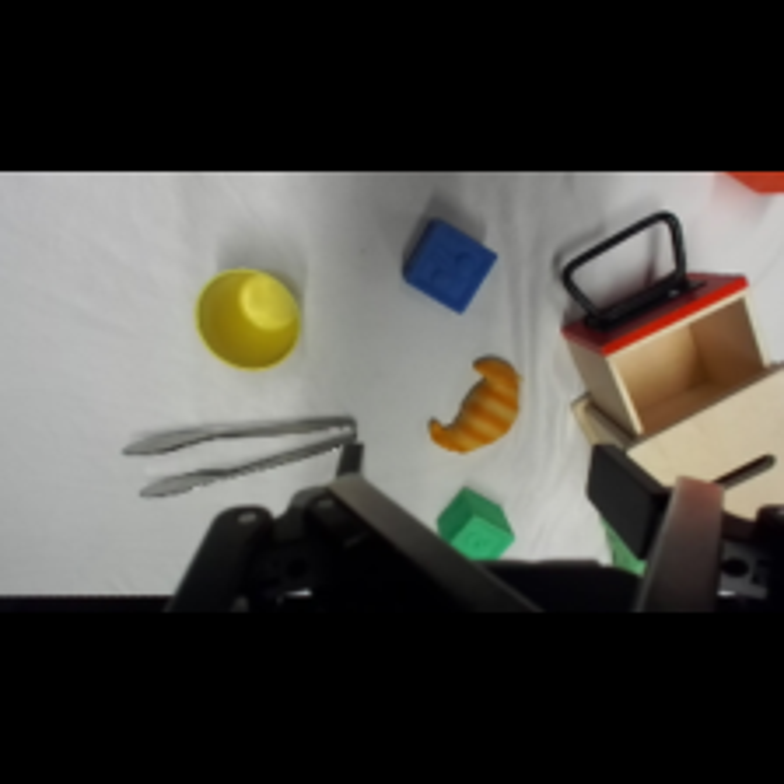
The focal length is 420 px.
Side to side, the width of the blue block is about 5.9 cm.
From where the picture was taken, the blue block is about 35.1 cm away.
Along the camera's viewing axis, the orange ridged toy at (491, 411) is 42.9 cm out.
